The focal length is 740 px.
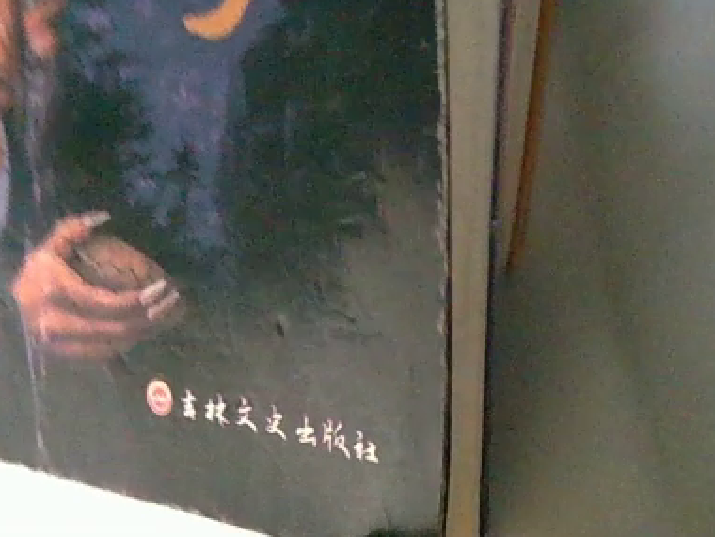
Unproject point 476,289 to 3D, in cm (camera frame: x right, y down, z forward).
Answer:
(1.7, 0.3, 10.5)

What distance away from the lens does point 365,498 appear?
94 millimetres

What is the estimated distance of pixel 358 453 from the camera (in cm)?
9.5

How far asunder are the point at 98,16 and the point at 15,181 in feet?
0.117

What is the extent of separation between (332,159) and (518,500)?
60mm

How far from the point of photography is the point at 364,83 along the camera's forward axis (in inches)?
3.78

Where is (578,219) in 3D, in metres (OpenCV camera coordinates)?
(0.033, -0.007, 0.108)

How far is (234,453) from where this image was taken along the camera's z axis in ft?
0.353

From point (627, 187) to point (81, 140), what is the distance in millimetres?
91

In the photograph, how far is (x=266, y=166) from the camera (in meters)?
0.106

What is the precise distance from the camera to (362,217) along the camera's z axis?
0.314 ft

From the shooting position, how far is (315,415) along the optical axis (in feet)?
0.326

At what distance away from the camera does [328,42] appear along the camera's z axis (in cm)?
9.9

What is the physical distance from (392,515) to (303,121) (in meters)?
0.053

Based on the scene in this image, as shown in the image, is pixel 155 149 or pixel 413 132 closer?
pixel 413 132

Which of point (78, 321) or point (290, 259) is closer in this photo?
point (290, 259)

